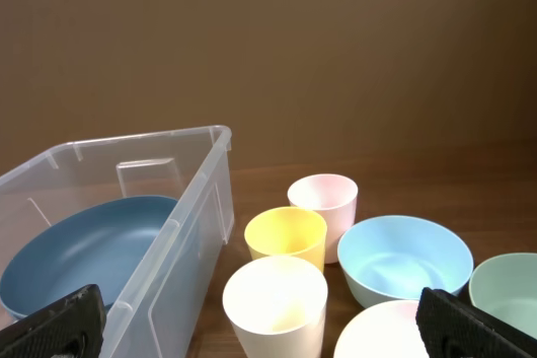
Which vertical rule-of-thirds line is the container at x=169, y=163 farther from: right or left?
Right
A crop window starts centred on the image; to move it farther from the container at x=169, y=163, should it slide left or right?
Right
